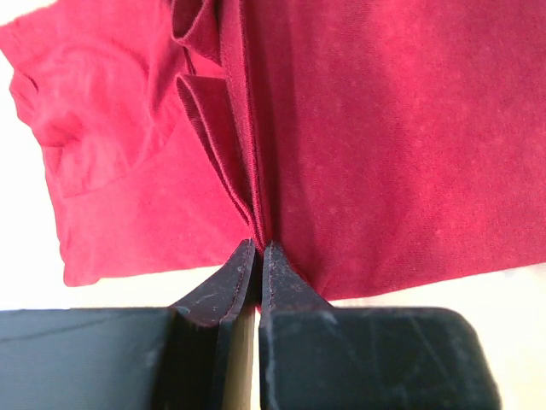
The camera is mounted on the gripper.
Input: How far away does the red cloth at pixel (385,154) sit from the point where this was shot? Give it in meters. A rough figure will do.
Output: 0.17
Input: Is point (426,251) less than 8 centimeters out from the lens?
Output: No
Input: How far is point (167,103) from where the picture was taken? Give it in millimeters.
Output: 228
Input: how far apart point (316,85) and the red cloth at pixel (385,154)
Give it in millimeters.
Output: 49
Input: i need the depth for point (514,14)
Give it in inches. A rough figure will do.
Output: 5
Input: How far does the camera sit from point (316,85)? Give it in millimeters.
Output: 170
